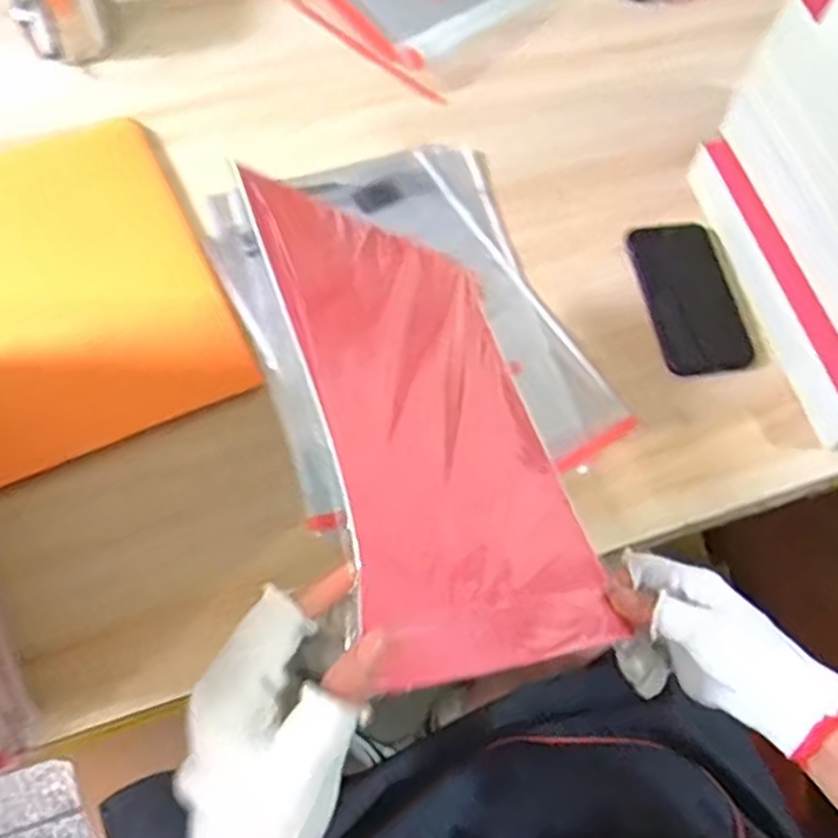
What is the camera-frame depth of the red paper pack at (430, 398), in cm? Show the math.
Edge pixels: (252, 169), (391, 694)
Actual size across the line of sight ~ 32.0 cm
Size in the image = sqrt((391 - 252)**2 + (694 - 169)**2) = 543 px
Focal length ~ 780 px
Distance = focal length * actual size / size in the image = 780 * 32.0 / 543 = 46.0 cm
